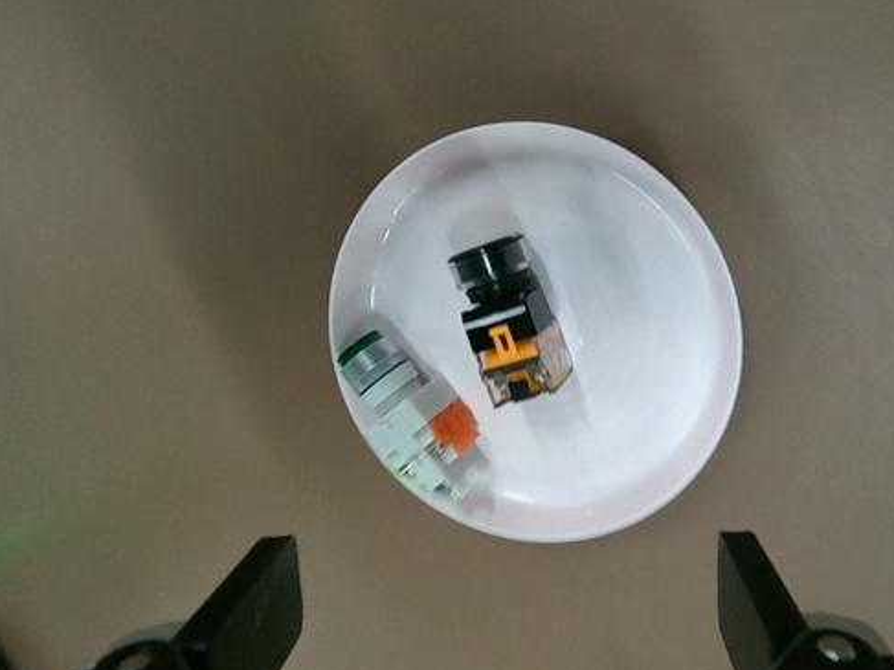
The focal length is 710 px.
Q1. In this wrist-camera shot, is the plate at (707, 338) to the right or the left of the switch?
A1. right

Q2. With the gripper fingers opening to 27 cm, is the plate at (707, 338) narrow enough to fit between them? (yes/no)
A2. yes

